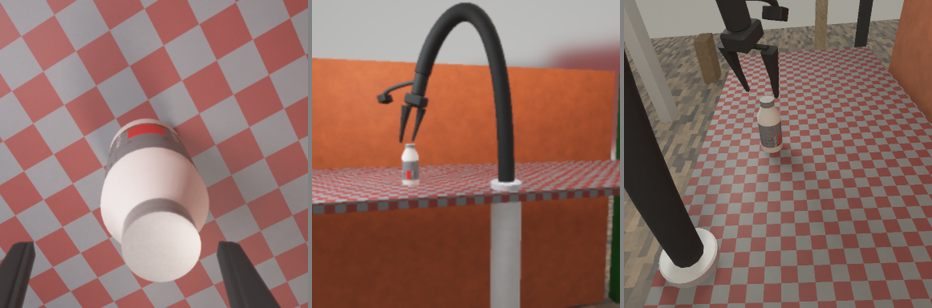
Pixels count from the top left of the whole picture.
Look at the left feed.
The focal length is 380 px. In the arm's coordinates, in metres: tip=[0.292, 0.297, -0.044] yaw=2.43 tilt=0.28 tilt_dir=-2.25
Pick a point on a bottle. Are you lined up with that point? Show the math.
Bottle: pixel (154, 201)
Where the gripper would land: (126, 238)
Offset right in the picture: about 0.011 m
Offset up in the picture: about 0.011 m
Picture right, in the arm's axes = (cos(yaw), sin(yaw)) = (cos(2.43), sin(2.43)) = (-0.757, 0.653)
Picture up, in the arm's axes = (-sin(yaw), cos(yaw)) = (-0.653, -0.757)
Move = offset right * picture right + offset up * picture up = 0.011 * (-0.757, 0.653) + 0.011 * (-0.653, -0.757) = (-0.016, -0.001) m
Goal = tip + move = (0.292, 0.297) + (-0.016, -0.001) = (0.276, 0.296) m
Length of the move = sqrt((-0.016)^2 + (-0.001)^2) = 0.016 m
Lined up (within 0.02 m)? 0.016 < 0.02, so yes
